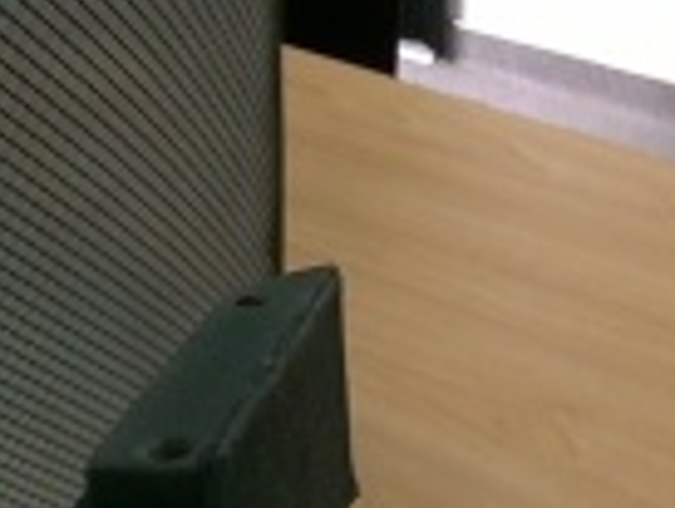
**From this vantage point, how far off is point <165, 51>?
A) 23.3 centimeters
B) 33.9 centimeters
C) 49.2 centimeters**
A) 23.3 centimeters

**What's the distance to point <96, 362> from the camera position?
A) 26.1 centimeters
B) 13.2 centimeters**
A) 26.1 centimeters

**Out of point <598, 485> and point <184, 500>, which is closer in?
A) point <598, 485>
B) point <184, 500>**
B) point <184, 500>

